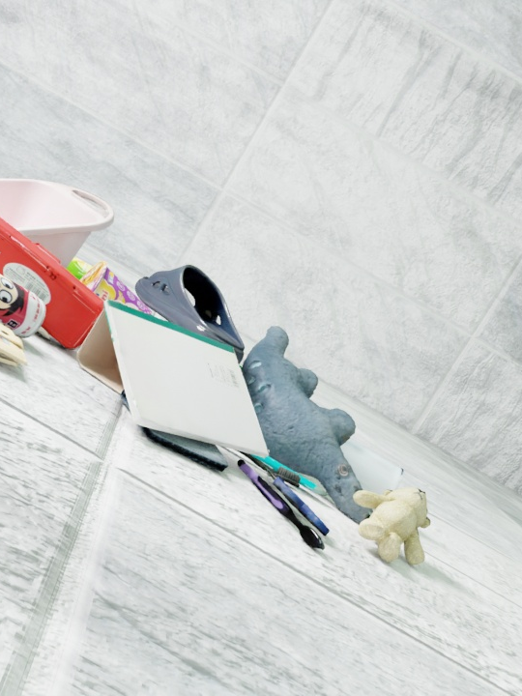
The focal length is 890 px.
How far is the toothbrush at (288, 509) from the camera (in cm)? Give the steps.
Edge pixels: (241, 459), (323, 548)
Physical size across the view ~ 12.4 cm
Size in pixels = sqrt((323 - 241)**2 + (548 - 459)**2) = 121 px
Distance from the camera = focal length * physical size / size in pixels = 890 * 12.4 / 121 = 91.2 cm
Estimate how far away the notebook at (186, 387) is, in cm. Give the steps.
Edge pixels: (105, 302), (268, 453)
Physical size across the view ~ 24.1 cm
Size in pixels = sqrt((268 - 105)**2 + (453 - 302)**2) = 222 px
Distance from the camera = focal length * physical size / size in pixels = 890 * 24.1 / 222 = 96.6 cm
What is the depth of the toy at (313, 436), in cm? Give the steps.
Edge pixels: (246, 356), (368, 514)
Physical size across the view ~ 26.2 cm
Size in pixels = sqrt((368 - 246)**2 + (514 - 356)**2) = 200 px
Distance from the camera = focal length * physical size / size in pixels = 890 * 26.2 / 200 = 116.6 cm
